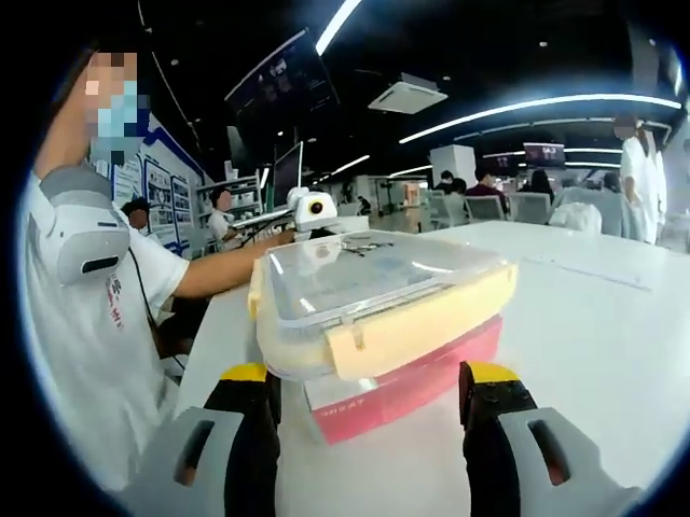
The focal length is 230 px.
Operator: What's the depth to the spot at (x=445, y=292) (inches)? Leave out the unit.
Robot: 3.6
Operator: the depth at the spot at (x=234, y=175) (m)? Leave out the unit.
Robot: 4.107
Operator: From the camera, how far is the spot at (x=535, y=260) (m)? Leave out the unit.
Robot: 0.381
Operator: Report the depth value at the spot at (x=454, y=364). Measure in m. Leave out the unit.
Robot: 0.124
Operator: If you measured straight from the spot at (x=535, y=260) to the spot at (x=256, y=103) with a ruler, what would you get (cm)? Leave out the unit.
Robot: 115.9
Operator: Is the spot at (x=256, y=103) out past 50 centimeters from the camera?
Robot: yes
